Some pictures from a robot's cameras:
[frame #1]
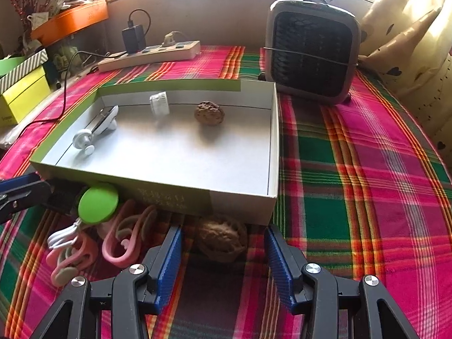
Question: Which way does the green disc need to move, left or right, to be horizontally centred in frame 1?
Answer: Right

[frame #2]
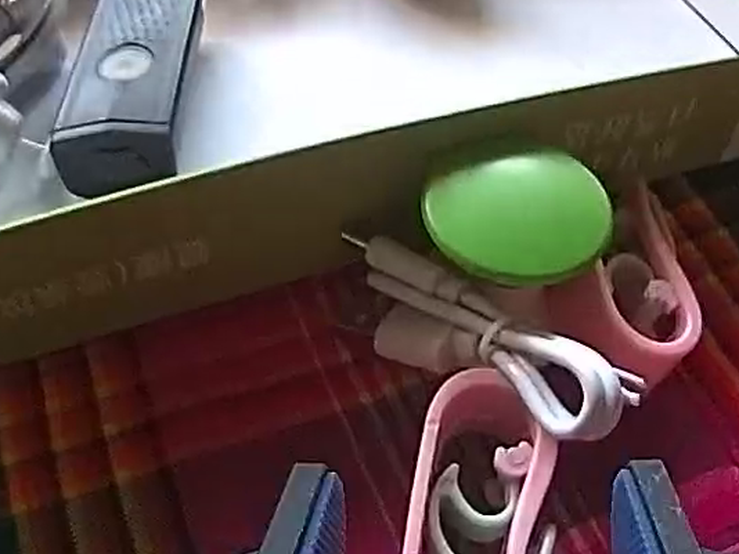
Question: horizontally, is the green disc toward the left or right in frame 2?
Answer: Right

